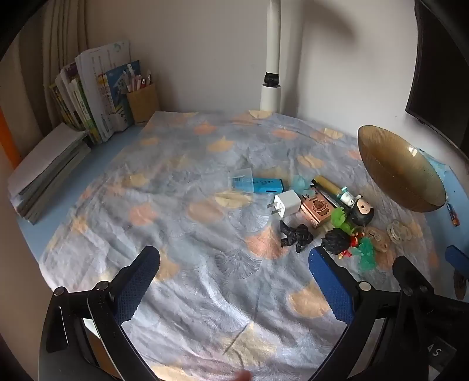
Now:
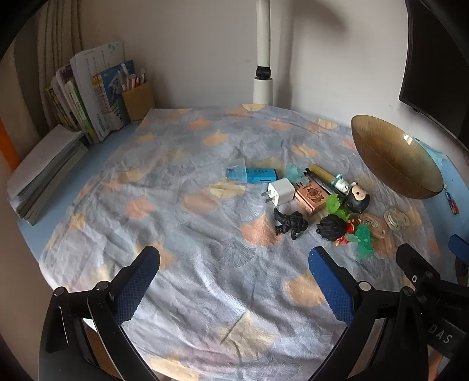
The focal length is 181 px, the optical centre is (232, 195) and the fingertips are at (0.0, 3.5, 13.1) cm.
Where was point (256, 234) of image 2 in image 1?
[261, 245]
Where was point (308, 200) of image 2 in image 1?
[313, 212]
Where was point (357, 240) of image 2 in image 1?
[360, 254]
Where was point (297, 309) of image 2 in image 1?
[299, 320]
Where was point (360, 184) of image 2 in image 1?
[365, 197]
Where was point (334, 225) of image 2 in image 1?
[339, 239]
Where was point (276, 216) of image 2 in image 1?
[282, 229]
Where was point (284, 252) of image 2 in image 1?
[288, 265]
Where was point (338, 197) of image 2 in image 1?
[344, 210]
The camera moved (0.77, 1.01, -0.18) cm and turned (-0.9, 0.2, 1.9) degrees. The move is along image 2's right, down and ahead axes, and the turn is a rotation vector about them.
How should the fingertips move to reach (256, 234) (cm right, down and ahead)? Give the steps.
Match in image 1: (261, 245)
Lens distortion: small
With the camera's turn undone = (261, 245) rotated by (0.9, -0.2, -1.9) degrees = (262, 241)
Shift in y = 241 - 234 = 7 px, too small to triangulate
Estimated depth ~ 21.6 cm
Right of the camera = (x - centre x) * depth / focal length = (256 - 232) * 21.6 / 181 = 2.9 cm
Down from the camera = (y - centre y) * depth / focal length = (234 - 195) * 21.6 / 181 = 4.7 cm
From the fingertips = (right, down, depth) - fingertips = (2.9, 4.7, 21.6) - (0.0, 3.5, 13.1) = (2.9, 1.2, 8.5) cm
Between the fingers? no
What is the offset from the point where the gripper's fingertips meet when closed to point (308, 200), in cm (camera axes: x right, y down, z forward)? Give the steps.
Match in image 1: (313, 212)
Lens distortion: small
With the camera's turn undone = (313, 212) rotated by (0.9, -0.2, -1.9) degrees = (313, 206)
Shift in y = 206 - 200 = 6 px, too small to triangulate
Estimated depth ~ 22.5 cm
Right of the camera ~ 10.1 cm
Down from the camera ~ 0.5 cm
From the fingertips = (right, down, depth) - fingertips = (10.1, 0.5, 22.5) - (0.0, 3.5, 13.1) = (10.1, -3.0, 9.4) cm
Between the fingers? no
